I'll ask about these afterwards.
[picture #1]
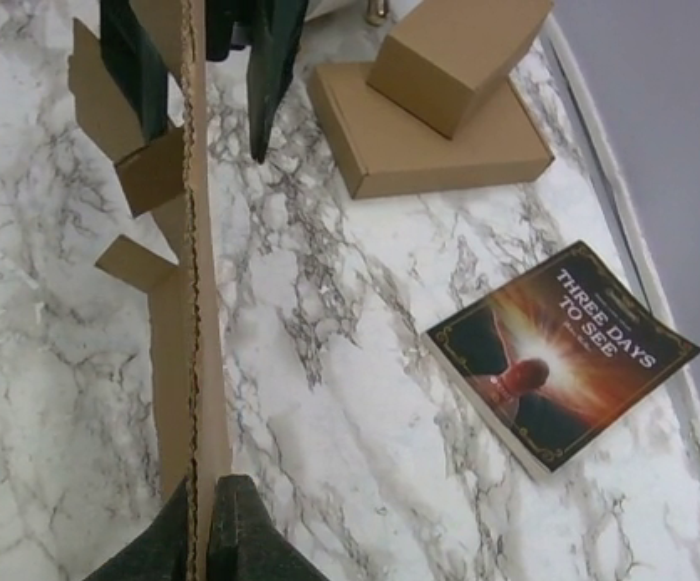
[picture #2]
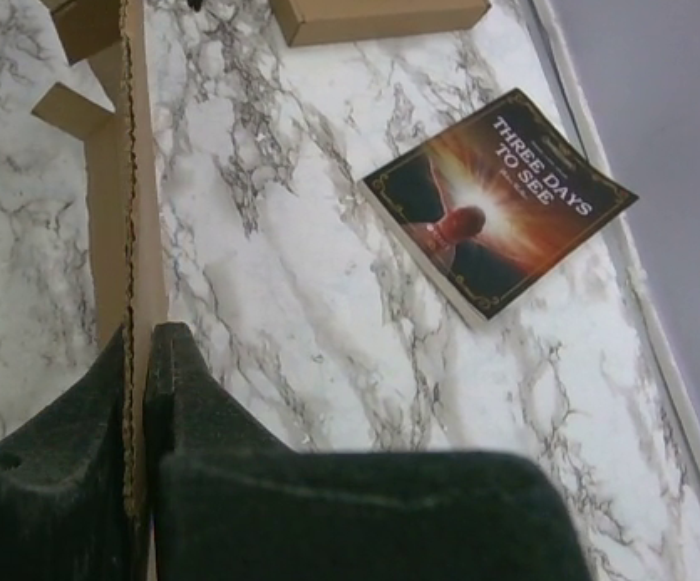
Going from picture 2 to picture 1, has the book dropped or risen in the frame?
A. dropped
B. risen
A
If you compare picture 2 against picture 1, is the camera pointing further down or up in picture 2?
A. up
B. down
B
